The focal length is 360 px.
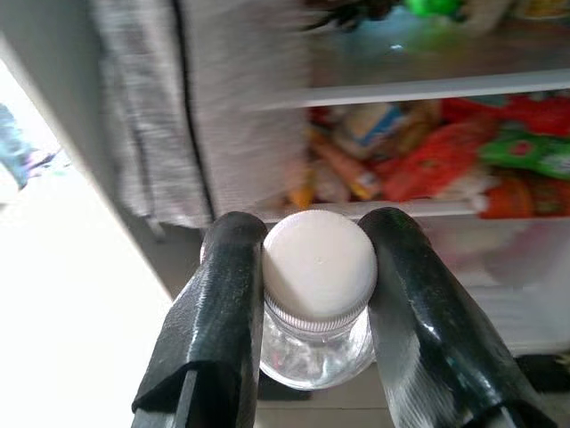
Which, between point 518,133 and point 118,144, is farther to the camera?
point 518,133

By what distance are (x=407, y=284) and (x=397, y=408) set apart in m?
0.024

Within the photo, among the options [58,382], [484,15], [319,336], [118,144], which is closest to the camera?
[319,336]

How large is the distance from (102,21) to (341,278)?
277mm

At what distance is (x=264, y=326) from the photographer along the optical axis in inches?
3.69

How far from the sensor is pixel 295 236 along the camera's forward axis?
0.274ft

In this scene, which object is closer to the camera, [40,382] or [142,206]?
[142,206]

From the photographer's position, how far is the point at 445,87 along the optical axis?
42.9 centimetres

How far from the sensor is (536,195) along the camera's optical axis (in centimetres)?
49.8

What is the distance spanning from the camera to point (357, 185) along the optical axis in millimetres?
517

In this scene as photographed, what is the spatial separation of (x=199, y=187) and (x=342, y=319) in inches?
12.27

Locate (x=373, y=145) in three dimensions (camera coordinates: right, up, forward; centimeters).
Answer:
(12.0, 9.4, 50.0)

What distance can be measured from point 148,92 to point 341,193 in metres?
0.307

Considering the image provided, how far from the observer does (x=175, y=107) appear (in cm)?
31.4

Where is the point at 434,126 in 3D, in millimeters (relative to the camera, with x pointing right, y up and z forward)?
(198, 117, 481)

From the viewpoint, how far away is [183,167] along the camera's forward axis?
1.139ft

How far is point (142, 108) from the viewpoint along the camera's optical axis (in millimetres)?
303

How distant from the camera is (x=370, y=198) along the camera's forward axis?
536 mm

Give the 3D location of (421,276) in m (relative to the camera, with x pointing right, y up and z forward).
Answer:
(0.025, -0.012, 0.067)

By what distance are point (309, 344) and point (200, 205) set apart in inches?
11.74

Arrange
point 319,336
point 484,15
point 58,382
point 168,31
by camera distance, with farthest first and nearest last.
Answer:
point 58,382
point 484,15
point 168,31
point 319,336

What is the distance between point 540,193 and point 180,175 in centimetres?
48.1

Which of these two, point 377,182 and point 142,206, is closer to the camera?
point 142,206
